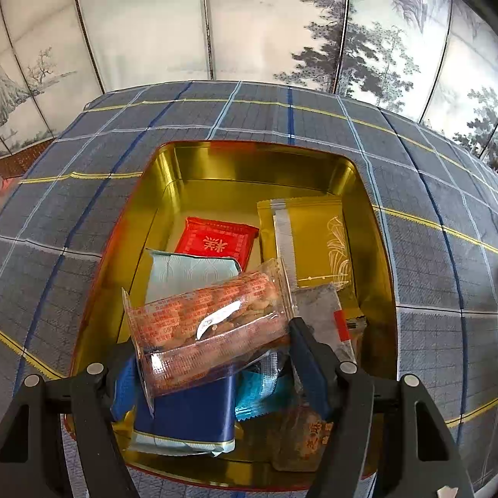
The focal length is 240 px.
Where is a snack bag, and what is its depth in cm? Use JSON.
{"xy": [188, 338], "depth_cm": 9.8}
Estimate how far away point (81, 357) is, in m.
0.10
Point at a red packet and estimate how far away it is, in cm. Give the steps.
Pixel: (205, 237)
Opposite edges: (183, 230), (251, 249)
Apparent size = √((251 - 183)² + (249 - 230)²) = 71 px
Actual size ≈ 5.3 cm
Depth = focal length · actual size / apparent size = 240 · 5.3 / 71 = 17.9 cm
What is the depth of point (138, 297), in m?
0.17
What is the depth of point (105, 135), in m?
0.30
